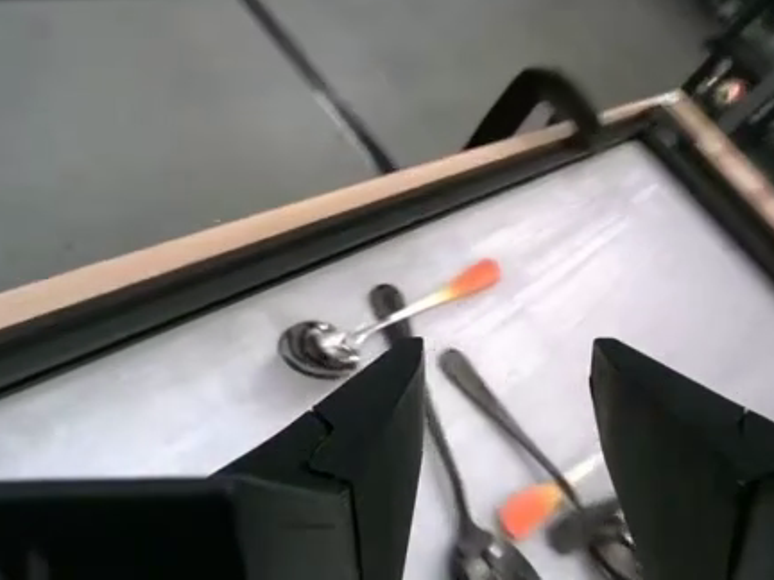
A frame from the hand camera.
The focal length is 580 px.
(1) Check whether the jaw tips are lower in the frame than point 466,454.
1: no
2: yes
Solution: 1
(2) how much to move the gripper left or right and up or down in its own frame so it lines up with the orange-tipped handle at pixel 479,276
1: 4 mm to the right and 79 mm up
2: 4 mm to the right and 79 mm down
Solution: 2
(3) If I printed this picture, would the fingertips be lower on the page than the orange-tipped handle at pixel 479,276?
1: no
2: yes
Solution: 2
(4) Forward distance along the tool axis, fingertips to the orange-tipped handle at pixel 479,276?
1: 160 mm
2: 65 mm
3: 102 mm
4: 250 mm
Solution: 4
